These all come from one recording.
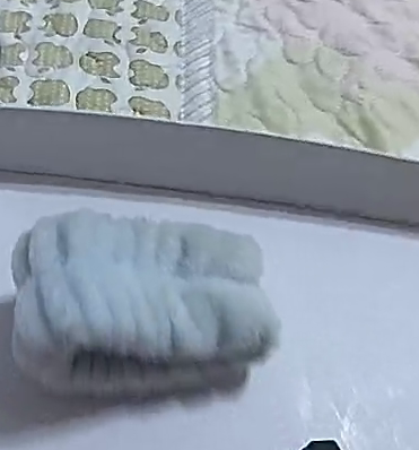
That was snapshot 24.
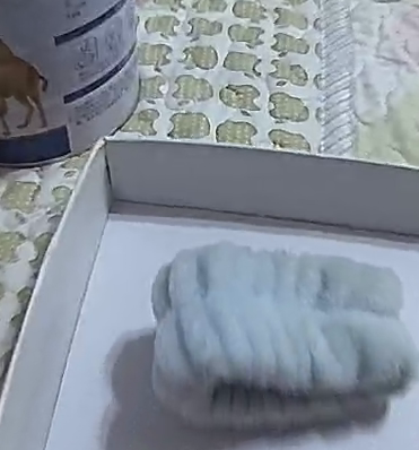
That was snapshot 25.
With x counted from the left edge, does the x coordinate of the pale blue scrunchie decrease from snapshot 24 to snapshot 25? no
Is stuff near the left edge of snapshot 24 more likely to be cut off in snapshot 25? no
